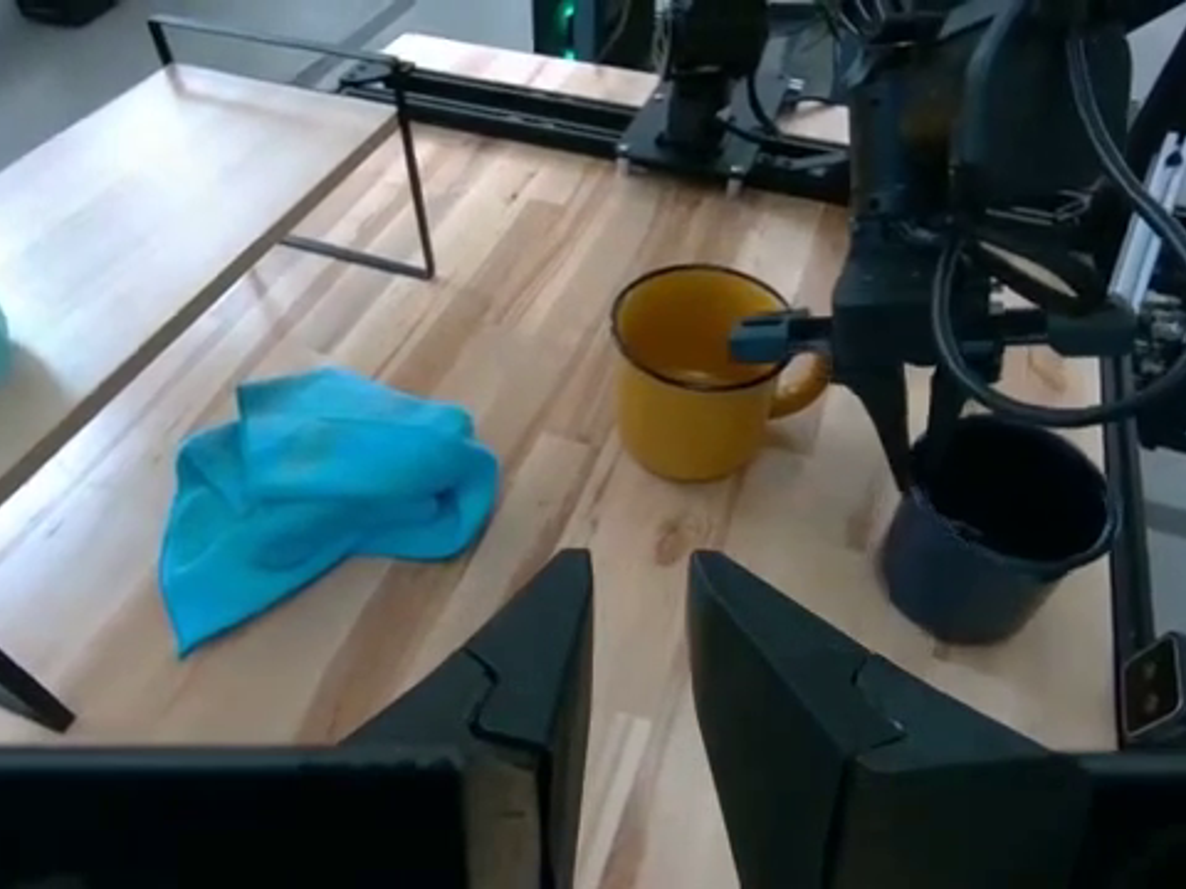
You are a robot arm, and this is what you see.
Q1. Quick one: is the black mug at x=1004, y=519 under 5.6 centimeters wide? Answer yes or no.
A1. No

Q2. Depth to the amber-yellow mug at x=702, y=398, please.
A2. 45.4 centimeters

